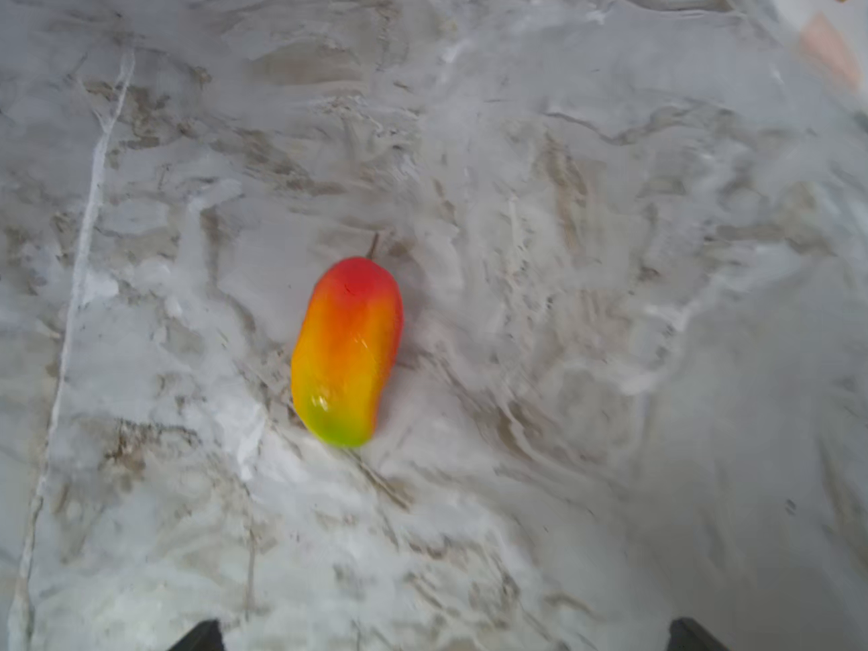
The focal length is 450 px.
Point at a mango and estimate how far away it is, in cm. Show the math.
Location: (348, 351)
Endpoints: (320, 438), (372, 261)
Apparent size = sqrt((372 - 320)^2 + (438 - 261)^2) = 184 px
Real size ≈ 7.7 cm
Depth = focal length * real size / apparent size = 450 * 7.7 / 184 = 18.8 cm
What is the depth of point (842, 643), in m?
0.226
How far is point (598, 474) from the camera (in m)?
0.232
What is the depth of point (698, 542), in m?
0.230
